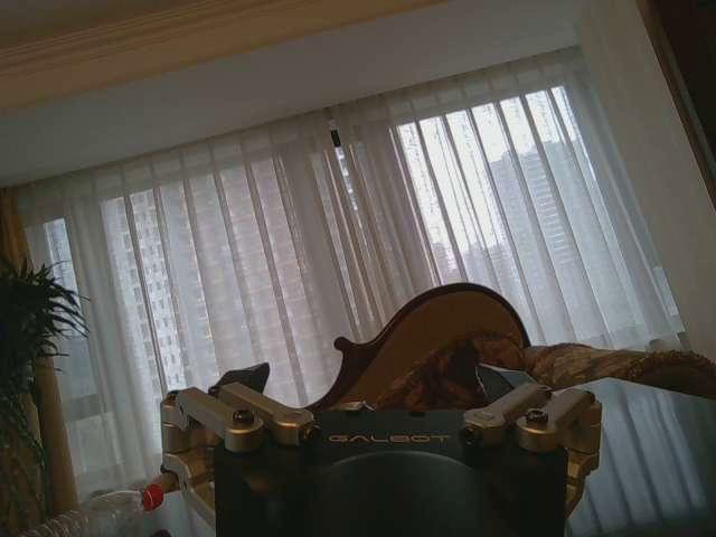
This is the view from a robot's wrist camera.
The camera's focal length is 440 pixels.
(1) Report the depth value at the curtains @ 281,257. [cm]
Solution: about 265.4 centimetres
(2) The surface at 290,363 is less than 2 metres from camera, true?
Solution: no
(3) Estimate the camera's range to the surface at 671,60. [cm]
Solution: about 174.2 centimetres
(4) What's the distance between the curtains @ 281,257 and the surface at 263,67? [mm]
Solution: about 1069 millimetres
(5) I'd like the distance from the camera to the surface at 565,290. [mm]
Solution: about 2616 millimetres
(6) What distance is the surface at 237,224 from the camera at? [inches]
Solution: about 105.7 inches
